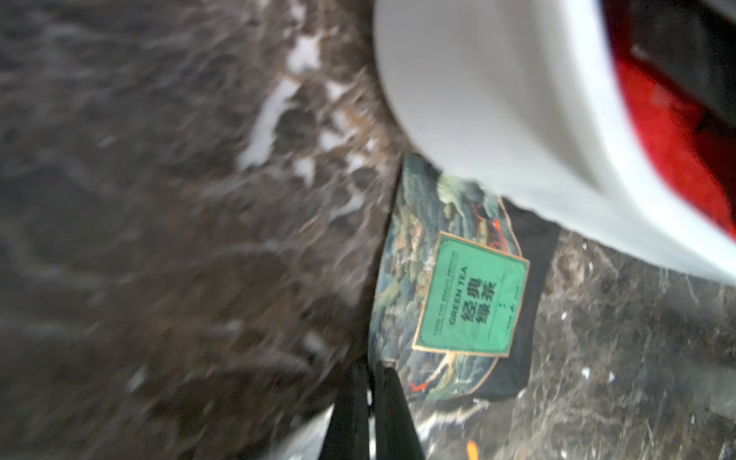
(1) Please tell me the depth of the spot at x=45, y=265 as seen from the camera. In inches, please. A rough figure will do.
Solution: 3
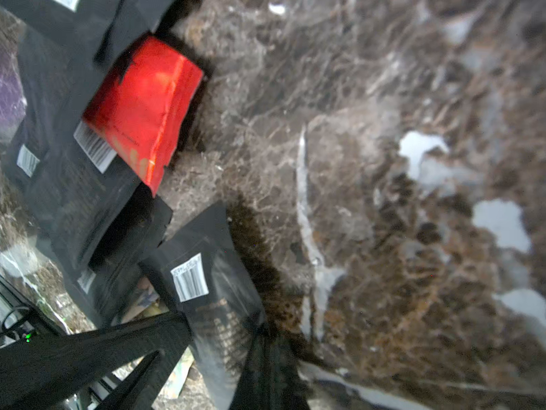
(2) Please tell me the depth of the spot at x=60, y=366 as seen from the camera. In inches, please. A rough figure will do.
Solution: 3
